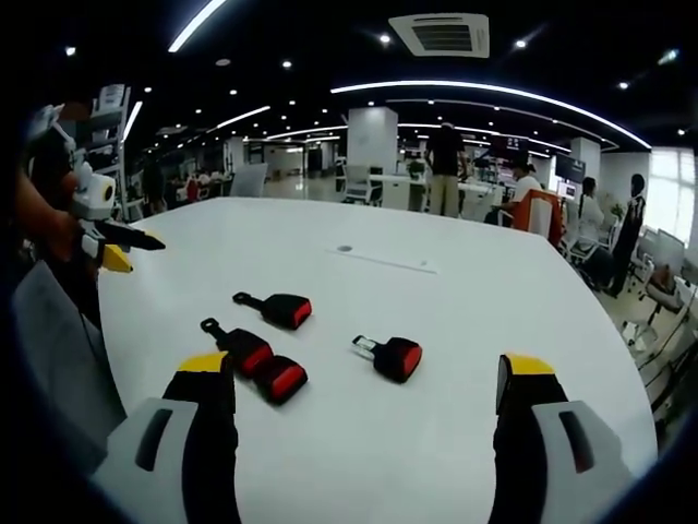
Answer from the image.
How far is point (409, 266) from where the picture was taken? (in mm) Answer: around 543 millimetres
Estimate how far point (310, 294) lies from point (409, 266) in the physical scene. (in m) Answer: around 0.249 metres
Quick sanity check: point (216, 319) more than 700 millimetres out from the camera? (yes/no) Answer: no
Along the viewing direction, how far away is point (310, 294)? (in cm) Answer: around 42.3 centimetres
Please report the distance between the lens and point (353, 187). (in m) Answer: around 3.275 metres
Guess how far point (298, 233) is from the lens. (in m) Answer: around 0.778 metres
